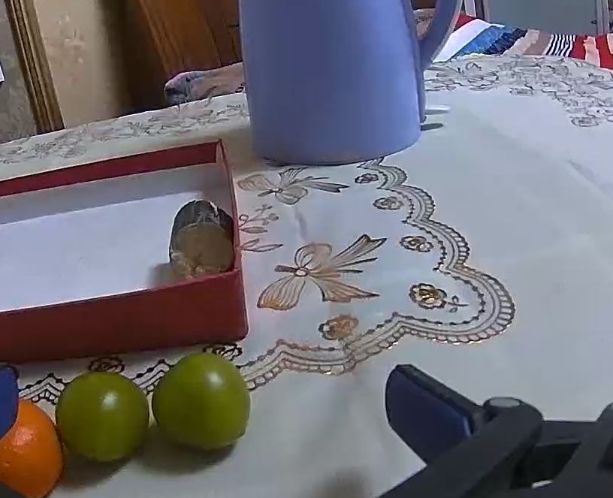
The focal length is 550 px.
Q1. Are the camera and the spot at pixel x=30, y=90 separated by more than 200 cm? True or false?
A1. false

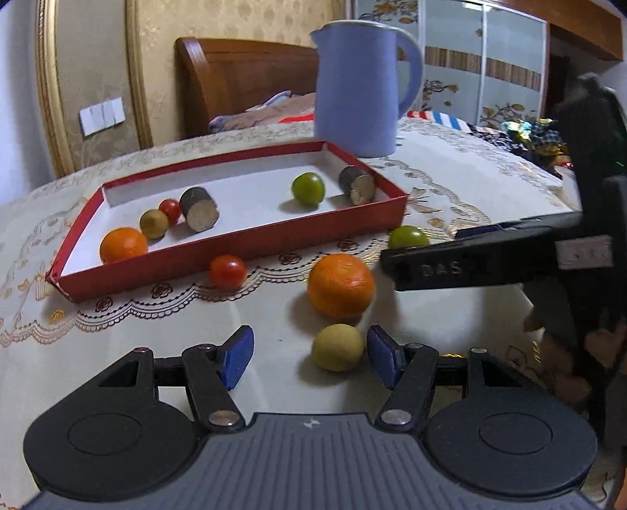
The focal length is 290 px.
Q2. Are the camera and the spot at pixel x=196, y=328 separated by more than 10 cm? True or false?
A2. true

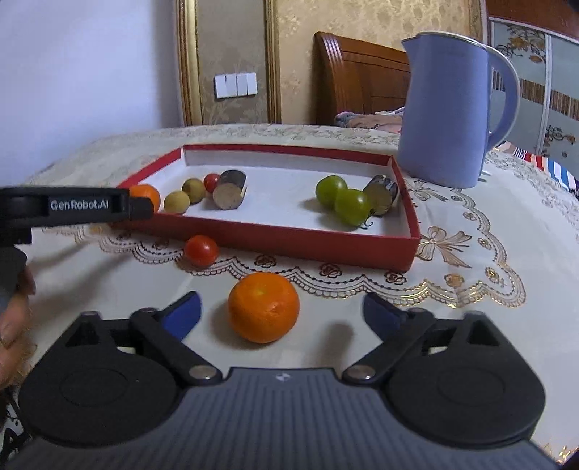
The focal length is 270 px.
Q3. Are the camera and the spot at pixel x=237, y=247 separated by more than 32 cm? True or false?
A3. false

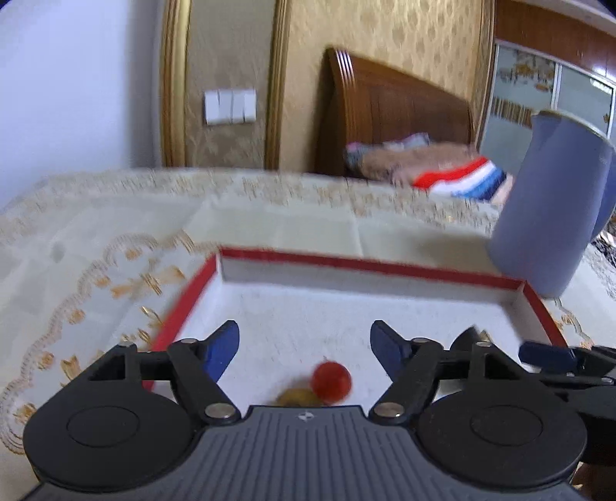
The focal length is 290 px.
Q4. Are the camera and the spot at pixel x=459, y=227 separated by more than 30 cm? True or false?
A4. true

